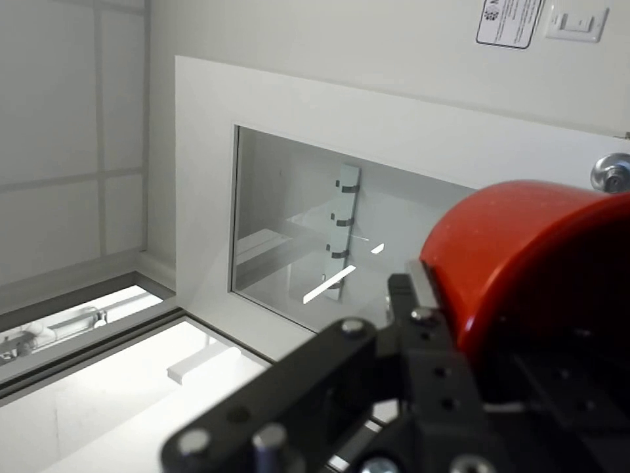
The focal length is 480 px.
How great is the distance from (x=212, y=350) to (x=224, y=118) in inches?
37.78

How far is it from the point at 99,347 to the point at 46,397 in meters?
0.246

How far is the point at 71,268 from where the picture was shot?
2262 millimetres

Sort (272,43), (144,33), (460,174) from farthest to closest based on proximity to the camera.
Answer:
(144,33) > (272,43) > (460,174)

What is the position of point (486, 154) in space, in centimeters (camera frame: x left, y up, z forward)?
(-42.3, 20.3, 116.4)

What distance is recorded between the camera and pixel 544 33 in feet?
3.958

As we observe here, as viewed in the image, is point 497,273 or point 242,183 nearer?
point 497,273

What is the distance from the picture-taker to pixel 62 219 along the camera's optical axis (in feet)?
7.008

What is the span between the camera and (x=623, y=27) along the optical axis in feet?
3.622

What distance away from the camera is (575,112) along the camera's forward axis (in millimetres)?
1201

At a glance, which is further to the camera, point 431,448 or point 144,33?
point 144,33

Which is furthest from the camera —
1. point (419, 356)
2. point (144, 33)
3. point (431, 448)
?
point (144, 33)

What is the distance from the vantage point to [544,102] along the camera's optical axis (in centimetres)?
123.8

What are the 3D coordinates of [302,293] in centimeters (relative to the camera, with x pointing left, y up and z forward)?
(5.0, -23.2, 195.1)

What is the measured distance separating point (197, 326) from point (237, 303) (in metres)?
0.317

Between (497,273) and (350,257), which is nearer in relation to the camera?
(497,273)

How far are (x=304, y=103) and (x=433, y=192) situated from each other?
19.18 inches

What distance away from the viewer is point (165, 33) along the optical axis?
2.056 metres

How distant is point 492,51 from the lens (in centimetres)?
129.1

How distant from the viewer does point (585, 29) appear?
1151 millimetres

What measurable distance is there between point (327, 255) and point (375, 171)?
1.295 feet

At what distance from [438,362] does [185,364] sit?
199.5 cm

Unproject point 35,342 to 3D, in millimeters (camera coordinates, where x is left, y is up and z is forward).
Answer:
(1164, -443, 2077)
